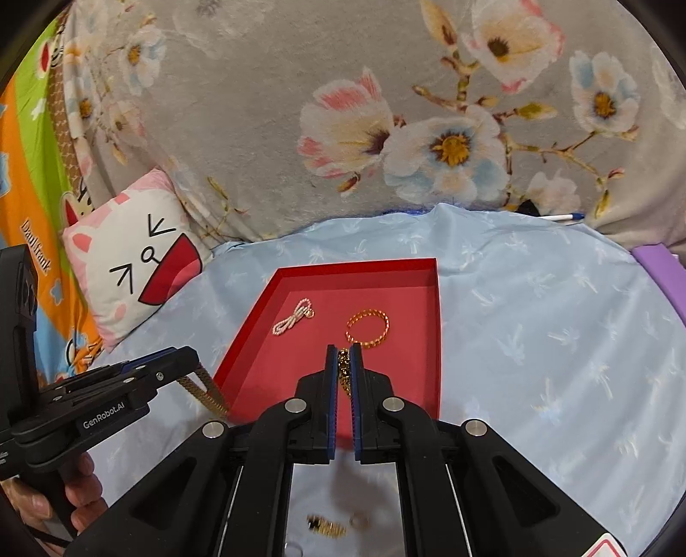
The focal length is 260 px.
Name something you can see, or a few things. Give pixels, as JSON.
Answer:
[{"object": "gold chain", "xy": [344, 372]}]

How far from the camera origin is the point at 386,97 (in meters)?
0.32

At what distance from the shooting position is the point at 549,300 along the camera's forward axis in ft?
0.90

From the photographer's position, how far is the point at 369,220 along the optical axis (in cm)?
50.3

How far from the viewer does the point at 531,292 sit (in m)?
0.29

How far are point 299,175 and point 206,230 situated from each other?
330 mm

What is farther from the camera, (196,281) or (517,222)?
(196,281)

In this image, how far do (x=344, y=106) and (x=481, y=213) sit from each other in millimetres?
297

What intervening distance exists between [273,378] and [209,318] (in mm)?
200

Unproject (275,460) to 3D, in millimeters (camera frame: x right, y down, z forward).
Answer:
(-17, 44, 55)

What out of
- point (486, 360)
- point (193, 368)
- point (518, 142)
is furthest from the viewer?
point (518, 142)

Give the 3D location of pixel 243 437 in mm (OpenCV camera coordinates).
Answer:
(-32, 47, 70)

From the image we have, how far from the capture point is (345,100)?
1.095 feet

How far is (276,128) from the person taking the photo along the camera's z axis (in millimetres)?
390

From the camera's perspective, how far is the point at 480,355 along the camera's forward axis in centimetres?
26.2

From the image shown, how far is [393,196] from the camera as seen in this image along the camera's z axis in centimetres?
47.0

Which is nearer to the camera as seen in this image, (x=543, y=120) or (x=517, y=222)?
(x=543, y=120)

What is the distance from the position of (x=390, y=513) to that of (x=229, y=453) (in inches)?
7.52
